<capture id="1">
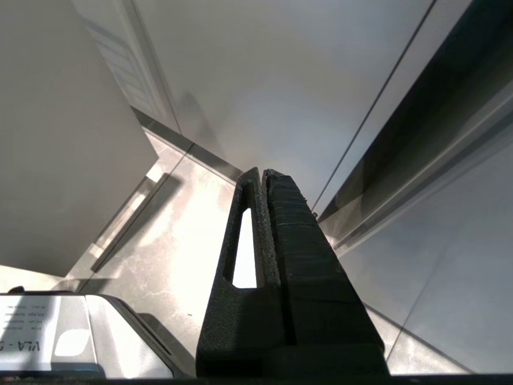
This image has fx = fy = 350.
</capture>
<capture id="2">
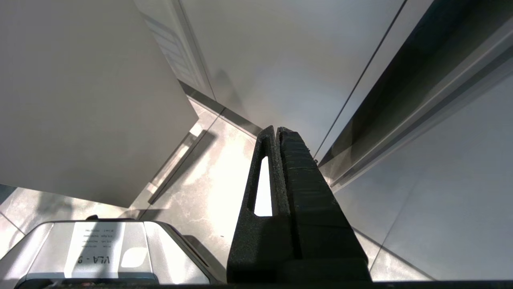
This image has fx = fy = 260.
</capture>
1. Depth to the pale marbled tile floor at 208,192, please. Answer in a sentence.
From the viewpoint of this photo, the pale marbled tile floor at 208,192 is 0.785 m away.
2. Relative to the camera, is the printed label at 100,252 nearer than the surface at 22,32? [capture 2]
no
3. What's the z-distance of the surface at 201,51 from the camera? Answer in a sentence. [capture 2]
Seen from the camera, the surface at 201,51 lies at a depth of 0.541 m.
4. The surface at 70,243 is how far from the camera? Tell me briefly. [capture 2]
The camera depth at the surface at 70,243 is 0.482 m.
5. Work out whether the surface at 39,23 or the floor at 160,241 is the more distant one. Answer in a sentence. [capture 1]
As for the surface at 39,23 and the floor at 160,241, the farther away is the floor at 160,241.
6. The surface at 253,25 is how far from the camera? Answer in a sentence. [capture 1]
The camera sees the surface at 253,25 at a depth of 0.342 m.
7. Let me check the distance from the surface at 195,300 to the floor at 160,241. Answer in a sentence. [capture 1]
Measured point to point, the surface at 195,300 and the floor at 160,241 are 0.156 m apart.
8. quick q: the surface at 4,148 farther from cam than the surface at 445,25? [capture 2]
yes
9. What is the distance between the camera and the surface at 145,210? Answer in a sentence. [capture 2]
Along the camera's viewing axis, the surface at 145,210 is 0.778 m out.
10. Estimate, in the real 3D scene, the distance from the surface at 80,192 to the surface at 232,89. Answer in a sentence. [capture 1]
Measured point to point, the surface at 80,192 and the surface at 232,89 are 0.305 m apart.
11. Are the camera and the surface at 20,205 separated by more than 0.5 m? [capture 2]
yes
